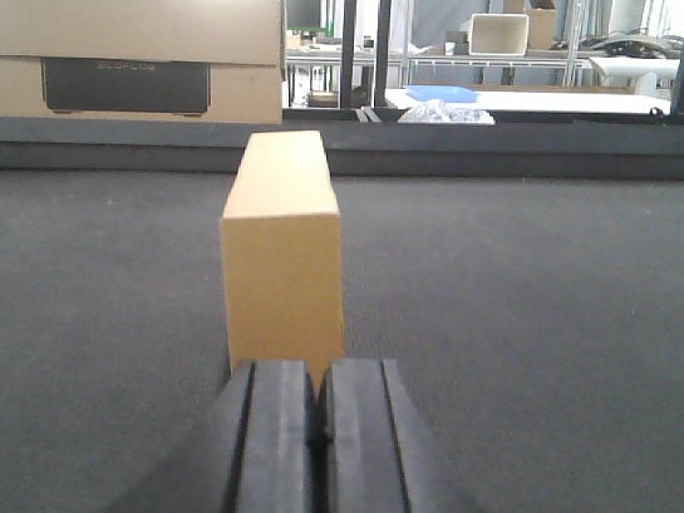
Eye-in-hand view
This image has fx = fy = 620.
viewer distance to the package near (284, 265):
10.4 in.
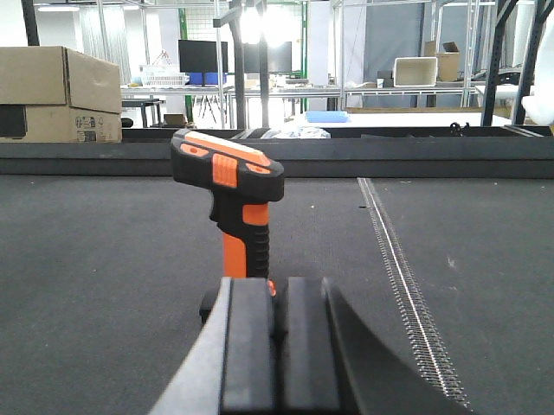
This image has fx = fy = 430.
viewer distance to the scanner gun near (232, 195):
15.4 in.
